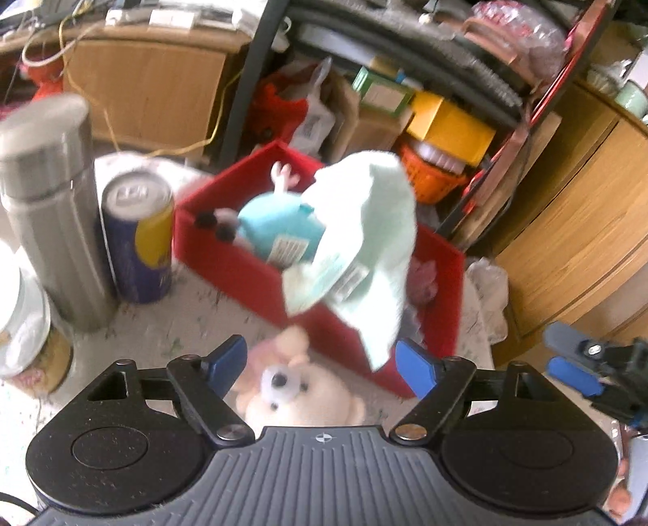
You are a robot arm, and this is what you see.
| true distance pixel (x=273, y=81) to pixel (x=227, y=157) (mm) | 192 |
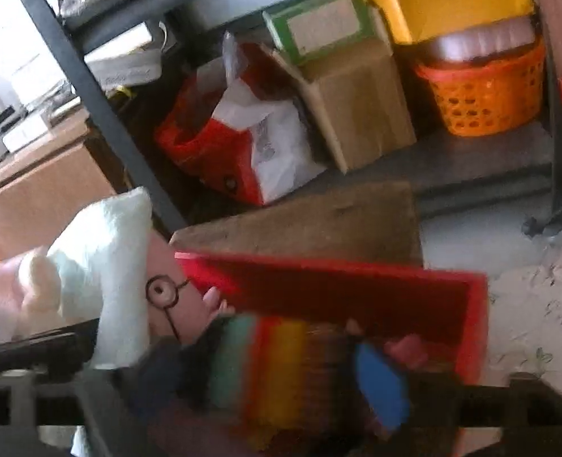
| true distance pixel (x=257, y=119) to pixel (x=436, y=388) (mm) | 526 |
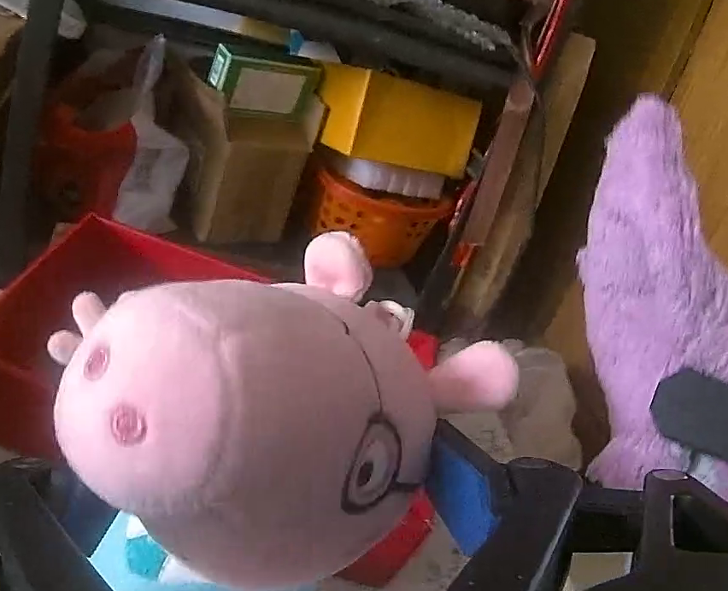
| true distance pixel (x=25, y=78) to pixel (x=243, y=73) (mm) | 282 |
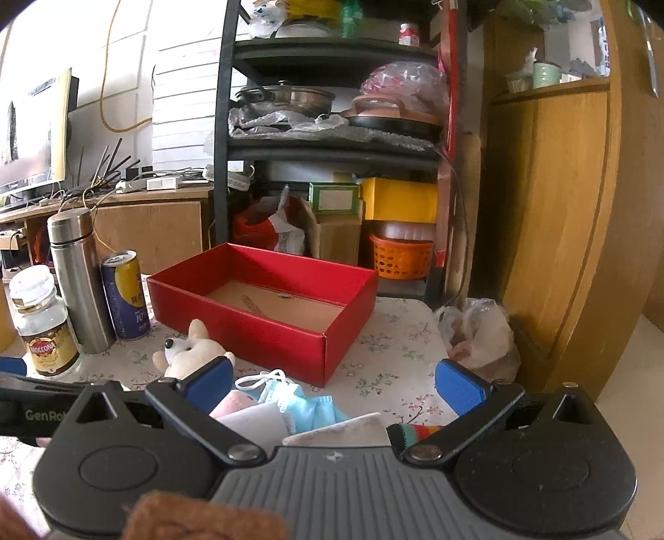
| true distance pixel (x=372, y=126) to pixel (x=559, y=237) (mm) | 497 |
